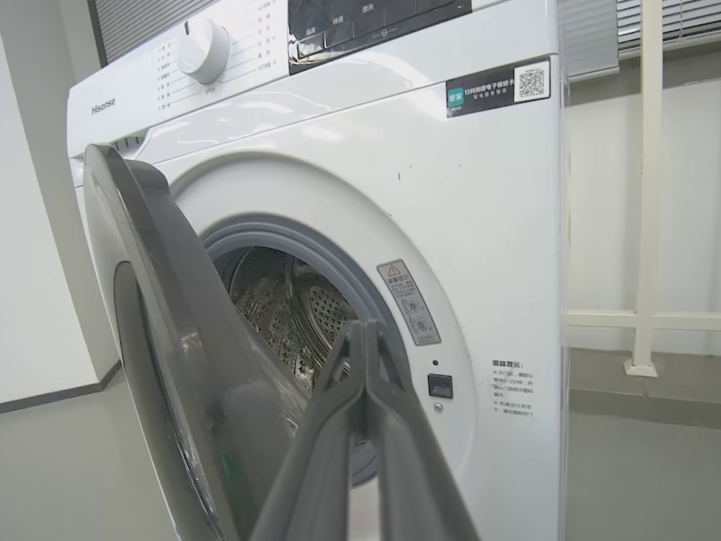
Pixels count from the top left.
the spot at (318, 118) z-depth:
31.9 centimetres
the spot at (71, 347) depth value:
140.6 centimetres
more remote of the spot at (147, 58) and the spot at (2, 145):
the spot at (2, 145)
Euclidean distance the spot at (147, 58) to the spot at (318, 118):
25.4 centimetres
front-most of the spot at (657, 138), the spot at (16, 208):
the spot at (657, 138)
